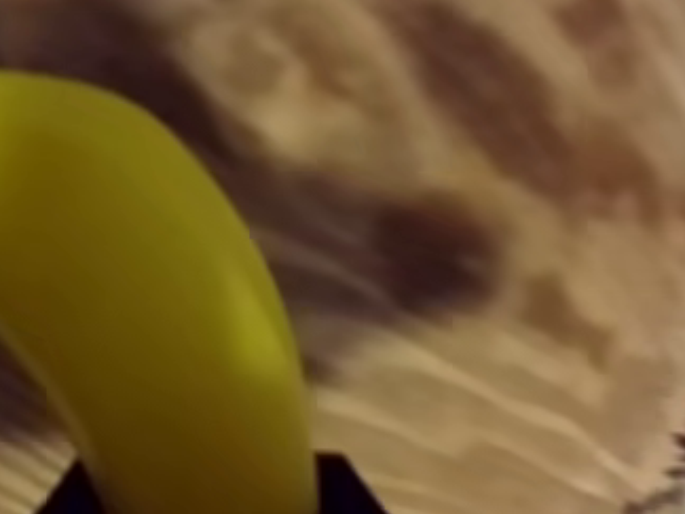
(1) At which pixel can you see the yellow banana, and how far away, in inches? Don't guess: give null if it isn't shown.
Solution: x=119, y=305, 4.0 inches
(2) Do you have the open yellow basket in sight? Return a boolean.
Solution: false
